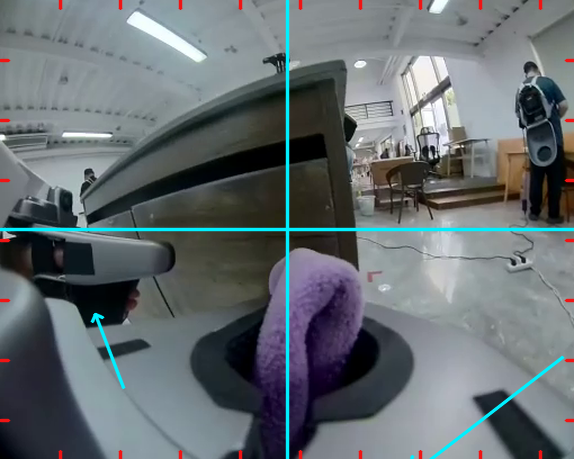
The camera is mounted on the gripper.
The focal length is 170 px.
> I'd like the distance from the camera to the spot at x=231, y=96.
approx. 5.5 inches
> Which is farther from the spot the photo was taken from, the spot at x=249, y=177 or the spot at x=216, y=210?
the spot at x=216, y=210
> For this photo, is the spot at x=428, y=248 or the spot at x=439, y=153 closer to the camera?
the spot at x=428, y=248
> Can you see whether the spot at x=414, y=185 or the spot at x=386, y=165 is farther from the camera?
the spot at x=386, y=165
